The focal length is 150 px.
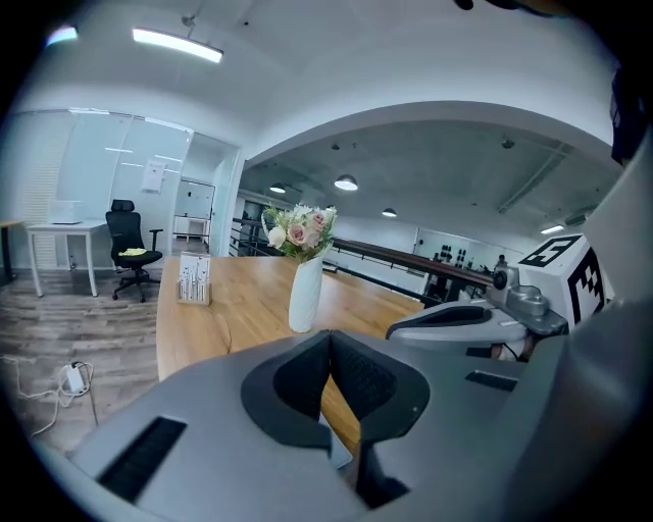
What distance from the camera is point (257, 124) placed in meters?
2.395

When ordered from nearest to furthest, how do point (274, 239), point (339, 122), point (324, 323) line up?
point (274, 239) < point (324, 323) < point (339, 122)

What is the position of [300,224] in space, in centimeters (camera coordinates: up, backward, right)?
(6.7, -29.7, -5.2)

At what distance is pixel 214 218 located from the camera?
2.951 metres

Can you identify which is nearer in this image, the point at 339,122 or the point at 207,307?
the point at 207,307

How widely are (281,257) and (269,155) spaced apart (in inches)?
87.08

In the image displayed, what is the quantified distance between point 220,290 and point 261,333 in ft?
0.873

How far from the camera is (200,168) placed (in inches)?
103.20

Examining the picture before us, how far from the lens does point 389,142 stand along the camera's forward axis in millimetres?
2591

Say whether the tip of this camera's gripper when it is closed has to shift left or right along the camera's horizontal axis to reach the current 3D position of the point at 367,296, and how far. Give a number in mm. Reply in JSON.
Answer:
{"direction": "right", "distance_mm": 195}

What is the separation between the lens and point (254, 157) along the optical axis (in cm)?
242.5

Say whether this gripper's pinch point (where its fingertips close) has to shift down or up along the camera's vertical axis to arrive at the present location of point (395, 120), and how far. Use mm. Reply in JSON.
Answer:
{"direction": "up", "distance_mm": 1317}

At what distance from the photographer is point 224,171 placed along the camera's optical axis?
272.0 centimetres

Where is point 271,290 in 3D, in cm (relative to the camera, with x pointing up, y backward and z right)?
(-12.5, -58.4, -21.8)

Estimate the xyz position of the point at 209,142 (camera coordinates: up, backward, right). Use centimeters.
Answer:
(219.5, -206.1, -220.6)

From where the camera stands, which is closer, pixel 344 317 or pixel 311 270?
pixel 311 270

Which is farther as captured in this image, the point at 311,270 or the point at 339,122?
the point at 339,122

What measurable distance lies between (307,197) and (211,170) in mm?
3261

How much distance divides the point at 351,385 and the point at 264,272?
0.747 m

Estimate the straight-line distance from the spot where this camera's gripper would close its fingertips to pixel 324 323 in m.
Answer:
0.367

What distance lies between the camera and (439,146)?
7.051ft

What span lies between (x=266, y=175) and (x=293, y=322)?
19.465 feet

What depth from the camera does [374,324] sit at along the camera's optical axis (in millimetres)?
491

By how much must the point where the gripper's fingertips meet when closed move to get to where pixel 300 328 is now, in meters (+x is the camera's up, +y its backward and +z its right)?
(-0.127, -0.263, -0.076)

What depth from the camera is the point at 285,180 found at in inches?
199.37

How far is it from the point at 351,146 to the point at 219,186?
10.184 ft

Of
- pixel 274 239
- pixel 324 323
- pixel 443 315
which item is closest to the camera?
pixel 443 315
